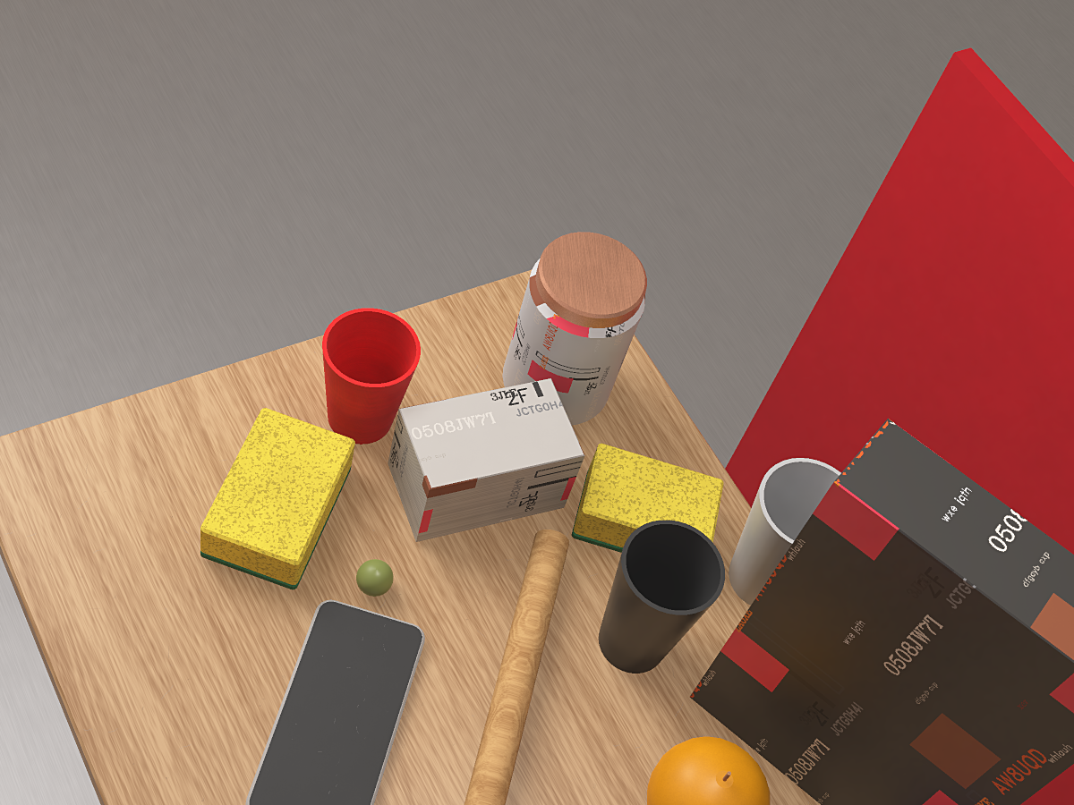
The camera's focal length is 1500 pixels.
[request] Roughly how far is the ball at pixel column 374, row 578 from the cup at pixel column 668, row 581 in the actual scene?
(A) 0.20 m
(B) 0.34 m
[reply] A
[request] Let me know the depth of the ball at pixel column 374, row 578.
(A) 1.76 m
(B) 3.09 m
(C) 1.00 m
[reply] C
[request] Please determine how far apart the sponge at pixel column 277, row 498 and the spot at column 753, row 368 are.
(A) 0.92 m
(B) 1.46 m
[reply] B
